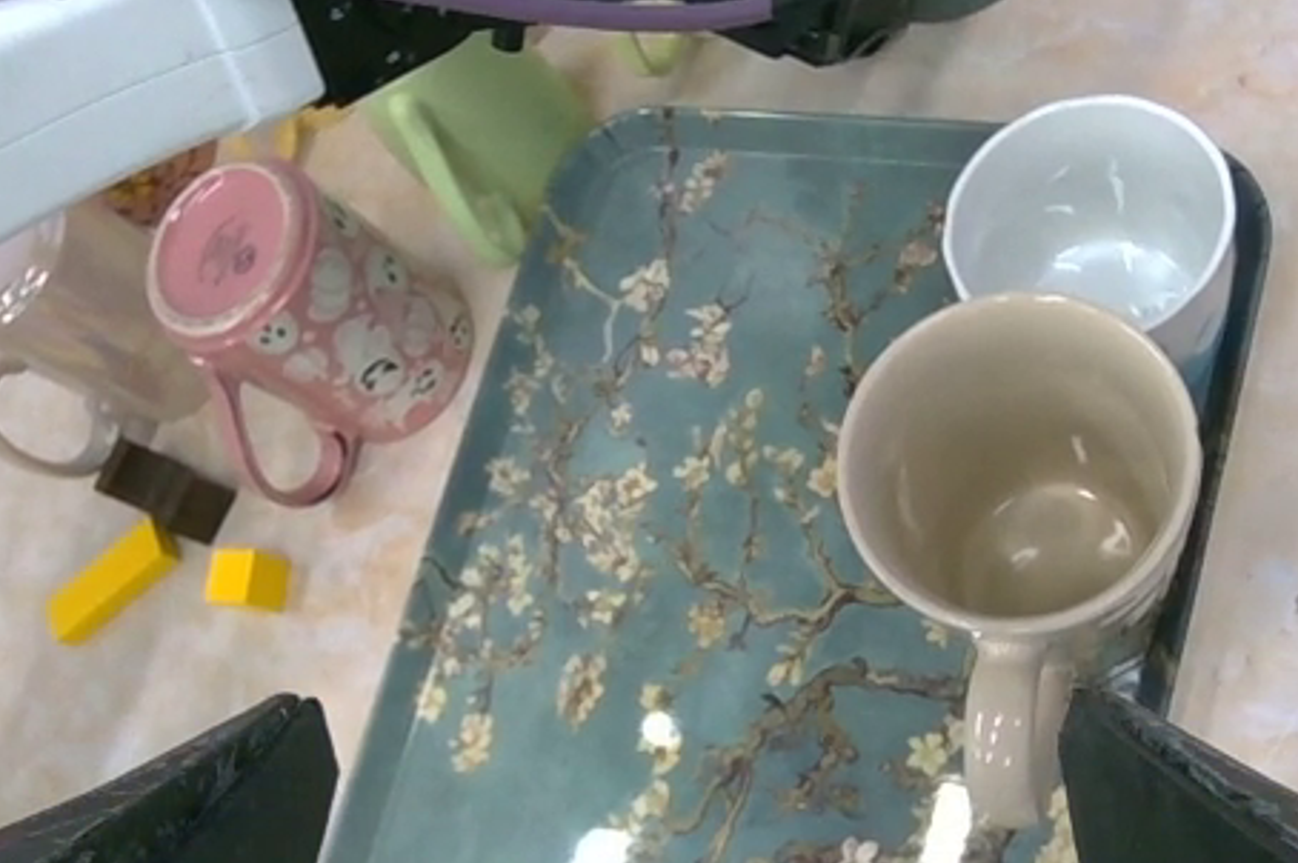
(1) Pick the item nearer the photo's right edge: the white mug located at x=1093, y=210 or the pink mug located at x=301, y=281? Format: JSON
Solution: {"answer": "the white mug"}
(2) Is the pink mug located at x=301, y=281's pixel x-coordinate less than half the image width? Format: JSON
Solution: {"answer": "yes"}
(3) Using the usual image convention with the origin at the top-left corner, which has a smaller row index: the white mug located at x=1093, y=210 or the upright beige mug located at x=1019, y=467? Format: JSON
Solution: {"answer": "the white mug"}
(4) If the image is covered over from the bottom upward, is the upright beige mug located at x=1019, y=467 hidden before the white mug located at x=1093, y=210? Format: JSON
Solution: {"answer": "yes"}
